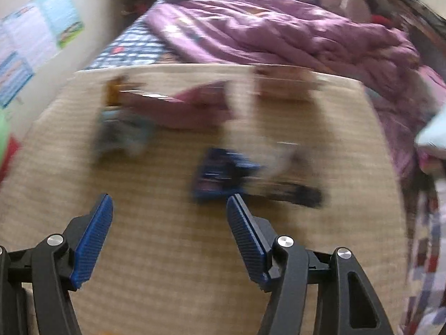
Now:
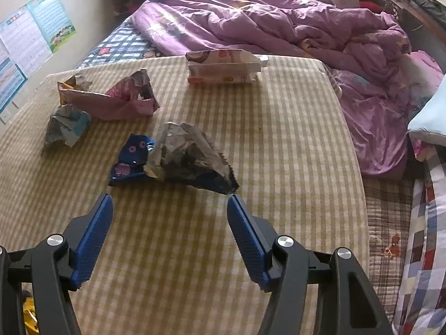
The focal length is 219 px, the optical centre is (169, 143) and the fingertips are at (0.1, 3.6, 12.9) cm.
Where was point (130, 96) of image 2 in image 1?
[208, 105]
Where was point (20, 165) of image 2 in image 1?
[59, 174]
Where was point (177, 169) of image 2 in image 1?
[273, 186]
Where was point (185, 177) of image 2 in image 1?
[279, 193]
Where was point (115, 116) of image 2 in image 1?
[185, 125]
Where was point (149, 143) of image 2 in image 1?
[237, 158]
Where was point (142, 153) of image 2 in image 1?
[231, 168]
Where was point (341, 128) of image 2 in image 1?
[386, 147]
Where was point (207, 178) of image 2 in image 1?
[301, 194]
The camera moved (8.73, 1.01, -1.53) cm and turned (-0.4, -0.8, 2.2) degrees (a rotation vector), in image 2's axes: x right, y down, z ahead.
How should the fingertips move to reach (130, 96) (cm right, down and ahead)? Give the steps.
Same point in image 1: (208, 105)
Lens distortion: small
Without the rotation = (208, 105) rotated by (0.4, 0.8, -2.2) degrees = (210, 102)
Shift in x = 210 - 130 = 80 px
Pixels from centre = 210 - 169 = 41 px
Depth = (focal length × move right - pixels from centre × move ahead) / shift = (219 × 8.73 - 41 × (-1.53)) / 80 = (1911.87 - (-62.73)) / 80 = 1974.6 / 80 = 24.7 cm
Right of the camera ≈ -4.5 cm
Down from the camera ≈ -5.4 cm
Offset = (right, down, depth) - fingertips = (-4.5, -5.4, 24.7) - (0.1, 3.6, 12.9) = (-4.6, -9.0, 11.8) cm
Between the fingers? no
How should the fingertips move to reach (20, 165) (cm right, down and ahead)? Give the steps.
Same point in image 1: (59, 174)
Lens distortion: too large to triangulate
Estimated depth ≈ 27.3 cm
Right of the camera ≈ -22.6 cm
Down from the camera ≈ 3.3 cm
Offset = (right, down, depth) - fingertips = (-22.6, 3.3, 27.3) - (0.1, 3.6, 12.9) = (-22.7, -0.3, 14.4) cm
Between the fingers? no
